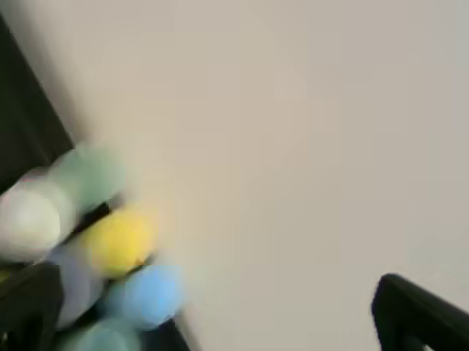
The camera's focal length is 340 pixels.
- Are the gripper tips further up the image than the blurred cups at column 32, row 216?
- No.
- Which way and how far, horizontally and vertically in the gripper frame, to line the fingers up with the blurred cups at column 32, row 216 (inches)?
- Left by 7.6 inches, then down by 4.5 inches.
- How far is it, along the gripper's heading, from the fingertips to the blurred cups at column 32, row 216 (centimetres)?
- 22.1 centimetres.
